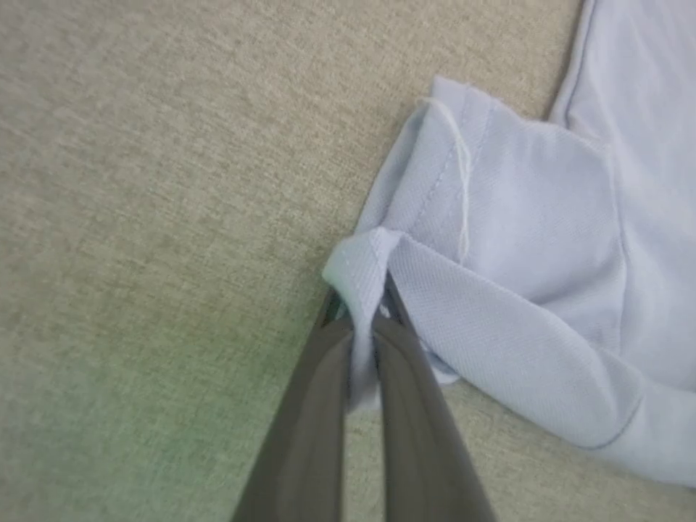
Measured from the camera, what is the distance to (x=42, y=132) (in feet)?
0.265

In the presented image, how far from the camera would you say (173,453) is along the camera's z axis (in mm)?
93

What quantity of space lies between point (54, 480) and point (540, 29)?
0.210 m

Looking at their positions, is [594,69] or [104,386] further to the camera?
[594,69]

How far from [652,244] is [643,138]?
0.045 metres

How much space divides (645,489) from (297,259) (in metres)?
0.172

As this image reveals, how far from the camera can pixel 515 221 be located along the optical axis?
0.118m

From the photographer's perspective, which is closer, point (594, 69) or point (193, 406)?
point (193, 406)

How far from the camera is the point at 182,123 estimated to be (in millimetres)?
90

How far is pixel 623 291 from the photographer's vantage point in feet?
0.433

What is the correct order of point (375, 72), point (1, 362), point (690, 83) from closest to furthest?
point (1, 362)
point (375, 72)
point (690, 83)

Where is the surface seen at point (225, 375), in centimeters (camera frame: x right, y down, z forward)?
(-3.3, 3.0, 9.5)

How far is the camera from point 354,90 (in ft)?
0.341

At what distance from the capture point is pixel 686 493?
149mm

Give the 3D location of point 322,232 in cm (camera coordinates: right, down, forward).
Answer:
(-0.7, -0.8, 10.1)

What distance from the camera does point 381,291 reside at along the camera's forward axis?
0.086 m

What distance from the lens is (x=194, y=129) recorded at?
0.297 feet

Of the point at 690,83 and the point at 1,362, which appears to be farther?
the point at 690,83

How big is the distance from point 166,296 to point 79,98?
0.172 ft

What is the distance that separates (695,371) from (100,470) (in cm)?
22.9

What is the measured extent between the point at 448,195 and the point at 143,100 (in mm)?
88

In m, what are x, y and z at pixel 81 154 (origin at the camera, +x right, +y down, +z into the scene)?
(-0.064, -0.026, 0.083)

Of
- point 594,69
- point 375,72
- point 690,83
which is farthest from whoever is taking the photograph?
point 690,83
